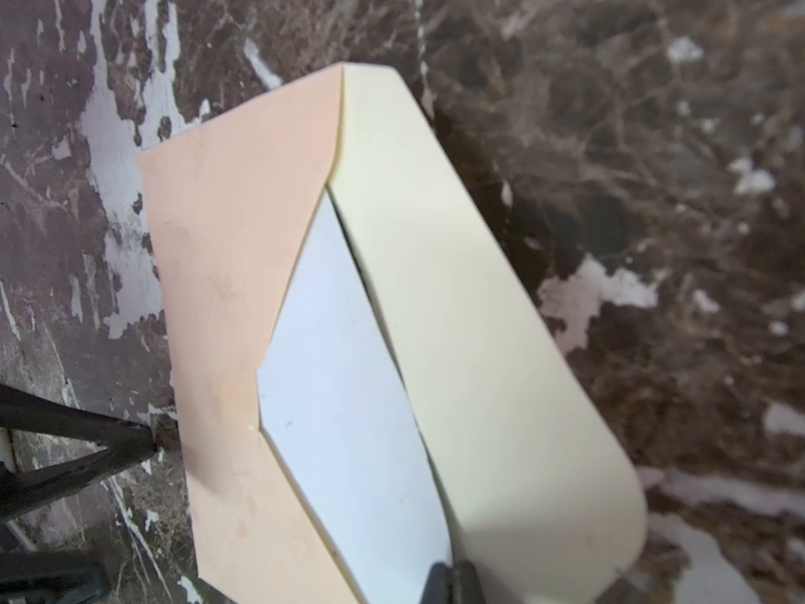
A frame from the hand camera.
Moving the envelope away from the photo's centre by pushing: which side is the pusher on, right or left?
right
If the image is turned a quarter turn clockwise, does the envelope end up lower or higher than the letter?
higher
